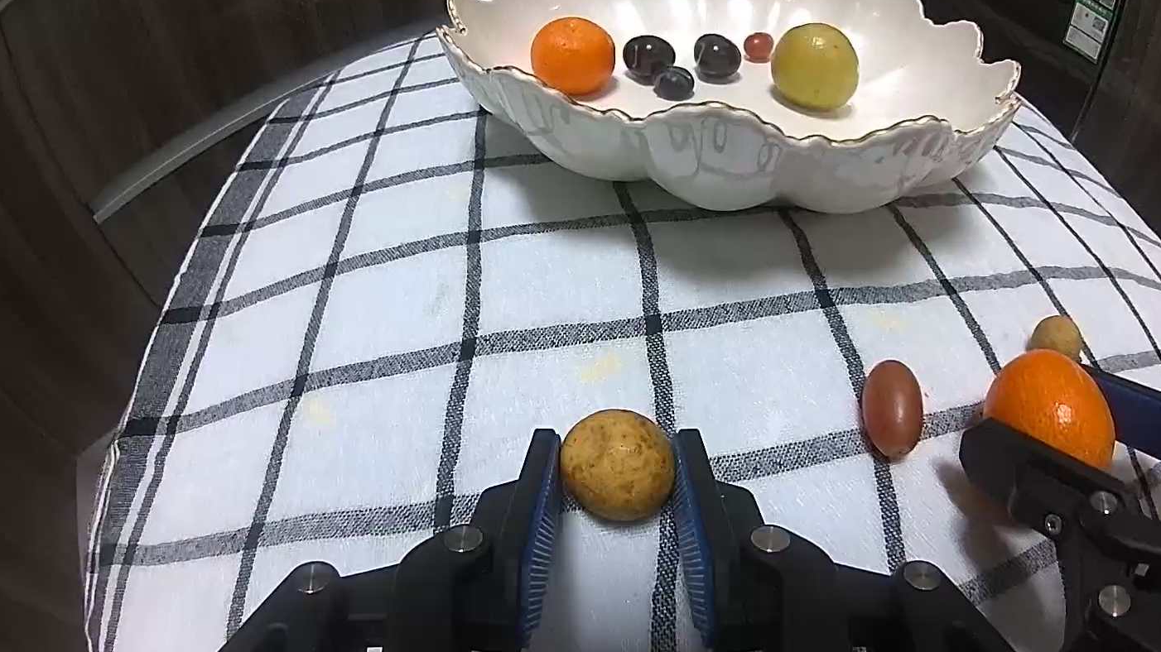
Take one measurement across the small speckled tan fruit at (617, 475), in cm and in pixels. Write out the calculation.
Physical size: about 2.6 cm
Edges: (617, 409), (617, 520)
Size in pixels = 520 - 409 = 111 px
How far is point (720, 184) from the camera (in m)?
0.150
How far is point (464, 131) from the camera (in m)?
0.245
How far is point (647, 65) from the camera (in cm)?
25.1
